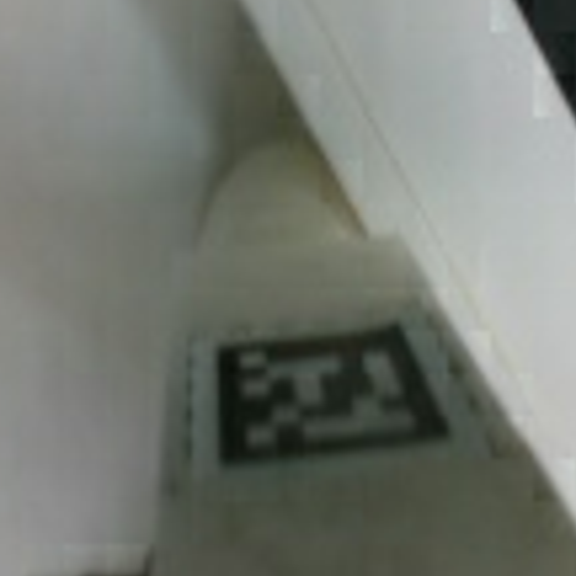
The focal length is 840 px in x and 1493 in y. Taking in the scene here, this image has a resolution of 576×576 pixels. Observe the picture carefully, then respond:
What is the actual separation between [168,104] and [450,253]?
0.172ft

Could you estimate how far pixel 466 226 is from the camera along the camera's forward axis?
0.400ft

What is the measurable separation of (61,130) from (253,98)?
0.111 ft

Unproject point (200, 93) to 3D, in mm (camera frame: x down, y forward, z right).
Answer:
(-19, 145, -15)

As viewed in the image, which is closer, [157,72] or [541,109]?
[541,109]

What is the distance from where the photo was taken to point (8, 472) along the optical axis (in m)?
0.16

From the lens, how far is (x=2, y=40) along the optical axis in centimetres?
14.4

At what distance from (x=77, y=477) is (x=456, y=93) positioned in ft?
0.27

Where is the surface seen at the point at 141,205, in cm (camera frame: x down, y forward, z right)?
(-0.8, 14.9, -2.6)

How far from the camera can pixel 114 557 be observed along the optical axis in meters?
0.16

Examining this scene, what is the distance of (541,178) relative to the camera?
0.12m

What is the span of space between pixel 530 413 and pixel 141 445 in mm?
70

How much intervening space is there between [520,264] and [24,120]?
0.276ft

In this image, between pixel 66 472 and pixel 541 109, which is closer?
pixel 541 109

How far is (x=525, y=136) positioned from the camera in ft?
0.39

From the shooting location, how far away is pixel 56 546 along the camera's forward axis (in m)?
0.16

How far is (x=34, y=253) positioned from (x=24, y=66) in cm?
1.9

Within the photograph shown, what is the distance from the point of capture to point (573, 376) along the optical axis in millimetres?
126

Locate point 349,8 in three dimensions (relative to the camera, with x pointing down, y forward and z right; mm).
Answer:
(-22, 117, 9)

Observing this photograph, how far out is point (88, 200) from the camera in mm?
149
